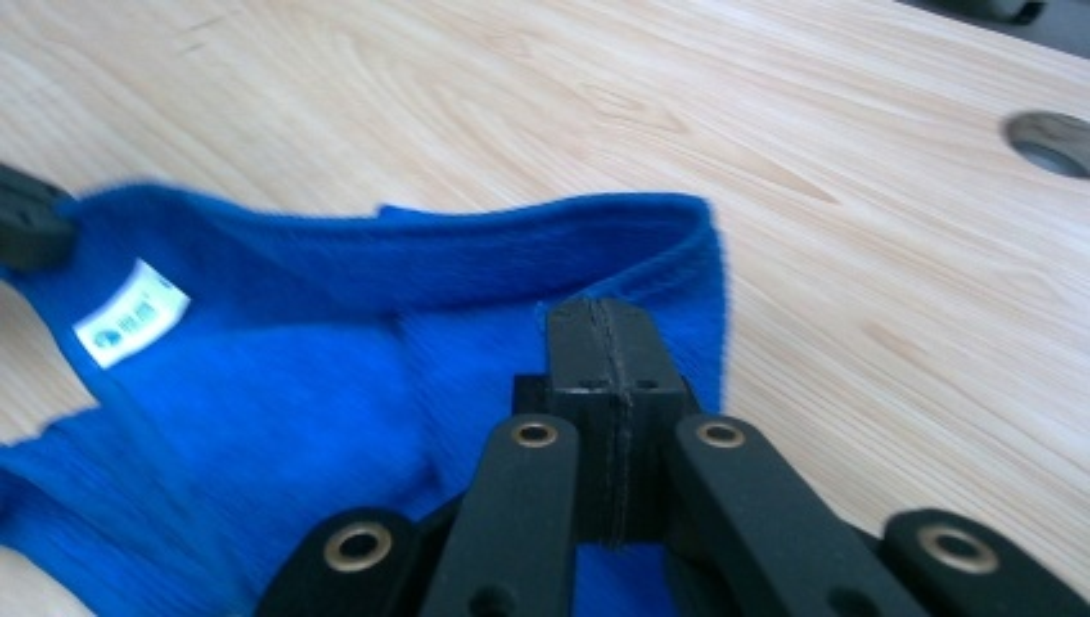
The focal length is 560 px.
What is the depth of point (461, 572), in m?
0.049
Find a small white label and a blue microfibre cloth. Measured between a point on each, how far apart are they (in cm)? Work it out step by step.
Small white label: pixel (137, 314), depth ≈ 18.4 cm
Blue microfibre cloth: pixel (312, 404), depth ≈ 16.5 cm
Gap in the image plane ≈ 7.1 cm
Depth gap = 18.4 - 16.5 = 1.9 cm
Total distance = √(gap in the image plane² + depth gap²) = √(7.1² + 1.9²) = 7.3 cm
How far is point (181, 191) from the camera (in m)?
0.172
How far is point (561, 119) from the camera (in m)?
0.266
